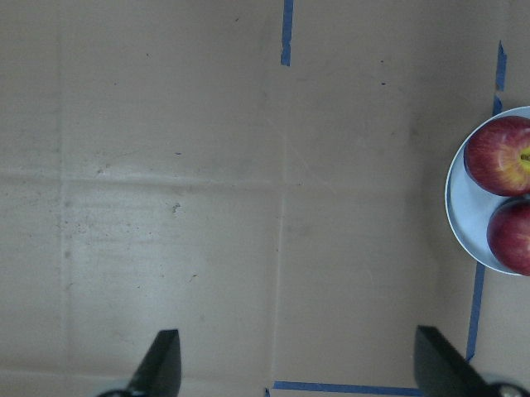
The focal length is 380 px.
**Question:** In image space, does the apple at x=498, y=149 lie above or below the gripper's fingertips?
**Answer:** above

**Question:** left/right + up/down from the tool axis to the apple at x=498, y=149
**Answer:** right by 200 millimetres and up by 84 millimetres

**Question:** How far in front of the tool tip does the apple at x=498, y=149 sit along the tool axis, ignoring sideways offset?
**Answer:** 205 millimetres

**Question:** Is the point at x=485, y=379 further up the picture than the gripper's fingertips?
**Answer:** no

